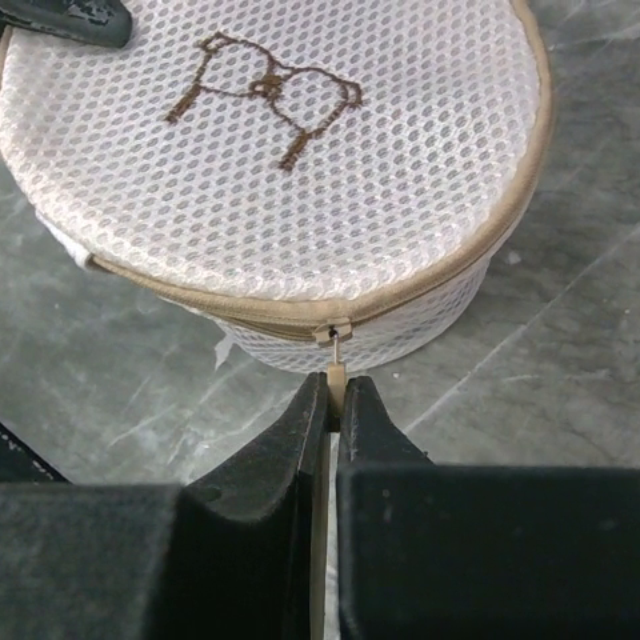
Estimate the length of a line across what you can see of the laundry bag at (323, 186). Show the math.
Physical size ~ 13.7 cm
Endpoints: (20, 186), (534, 186)
Size in the image = 534 - 20 = 514 px
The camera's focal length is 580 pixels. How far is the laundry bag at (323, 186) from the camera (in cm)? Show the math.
Depth = focal length * physical size / size in the image = 580 * 13.7 / 514 = 15.5 cm
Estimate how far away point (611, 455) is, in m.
0.247
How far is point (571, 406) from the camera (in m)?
0.255
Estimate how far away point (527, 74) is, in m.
0.161
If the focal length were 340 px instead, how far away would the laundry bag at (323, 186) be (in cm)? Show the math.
Depth = focal length * physical size / size in the image = 340 * 13.7 / 514 = 9.1 cm
